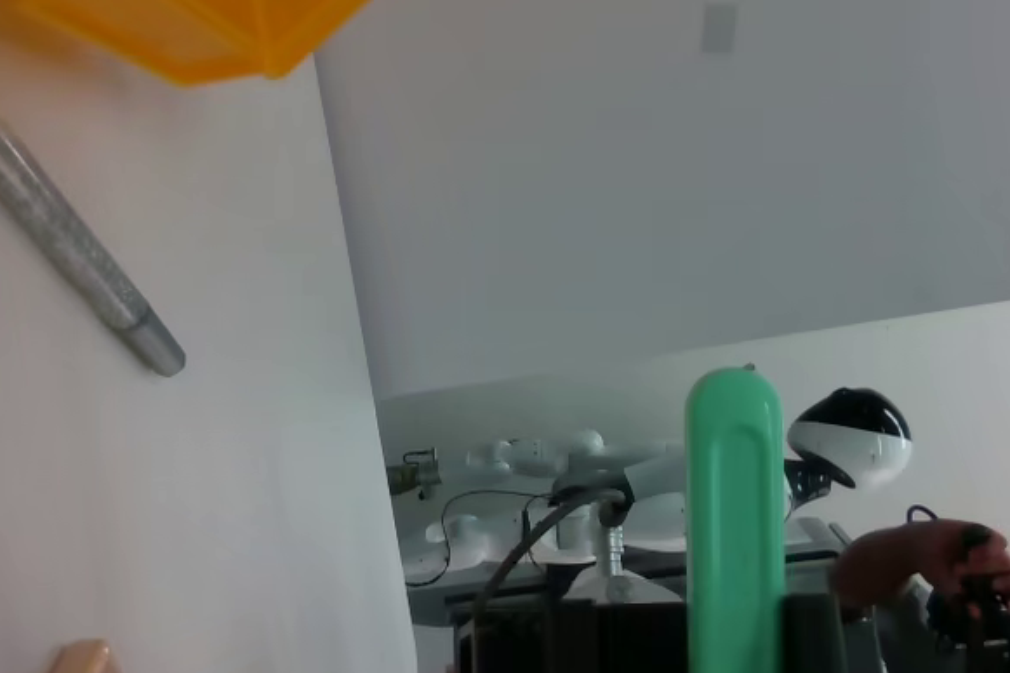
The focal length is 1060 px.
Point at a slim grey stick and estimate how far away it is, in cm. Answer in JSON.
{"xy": [77, 254], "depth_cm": 32.5}
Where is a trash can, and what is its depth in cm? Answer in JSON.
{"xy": [192, 0], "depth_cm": 30.5}
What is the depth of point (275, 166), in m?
0.575
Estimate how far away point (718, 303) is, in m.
0.704
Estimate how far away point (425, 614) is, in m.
2.003
